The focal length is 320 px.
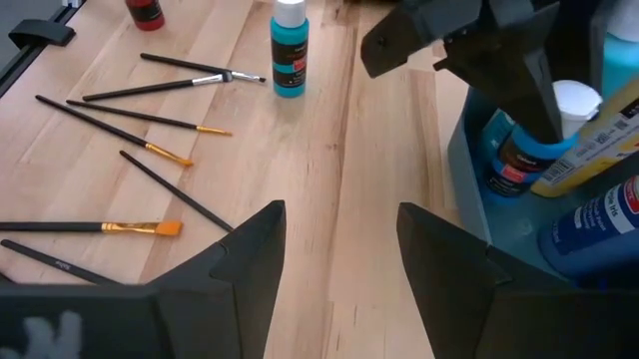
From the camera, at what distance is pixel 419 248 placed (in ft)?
0.284

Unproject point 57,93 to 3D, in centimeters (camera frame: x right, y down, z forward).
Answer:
(-25.7, -8.7, 31.7)

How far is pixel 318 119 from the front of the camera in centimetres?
32.2

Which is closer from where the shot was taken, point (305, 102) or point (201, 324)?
point (201, 324)

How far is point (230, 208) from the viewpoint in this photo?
0.875ft

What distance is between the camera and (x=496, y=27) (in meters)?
0.143

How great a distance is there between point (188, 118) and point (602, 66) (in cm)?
31.3

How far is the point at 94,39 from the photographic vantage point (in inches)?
14.15

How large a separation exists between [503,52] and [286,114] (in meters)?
0.204

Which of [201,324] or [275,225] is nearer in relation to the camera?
[201,324]

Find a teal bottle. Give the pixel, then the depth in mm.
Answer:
(289, 55), 289 mm

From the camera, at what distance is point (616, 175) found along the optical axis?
10.28 inches

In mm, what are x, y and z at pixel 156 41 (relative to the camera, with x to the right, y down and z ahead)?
(-183, -159, 364)

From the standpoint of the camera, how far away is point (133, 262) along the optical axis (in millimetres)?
239

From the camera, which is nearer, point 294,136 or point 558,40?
point 558,40

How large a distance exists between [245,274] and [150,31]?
40.4cm

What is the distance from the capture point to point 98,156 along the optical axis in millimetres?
283

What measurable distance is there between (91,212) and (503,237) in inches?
13.30
